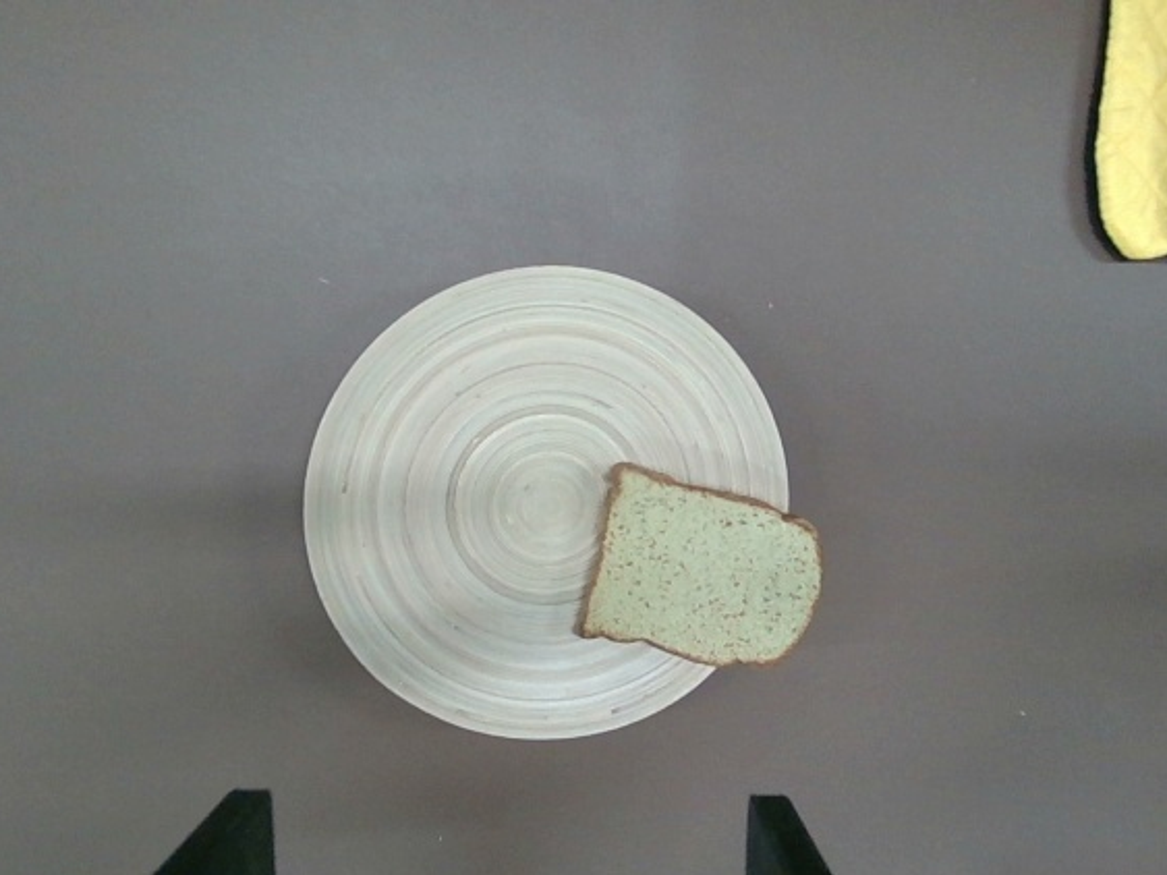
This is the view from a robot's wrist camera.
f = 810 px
For my lab report, what is the width of the bread at pixel (707, 575)?
13.8 cm
Distance between the plate at pixel (477, 426) and the bread at pixel (707, 575) please
17.2 cm
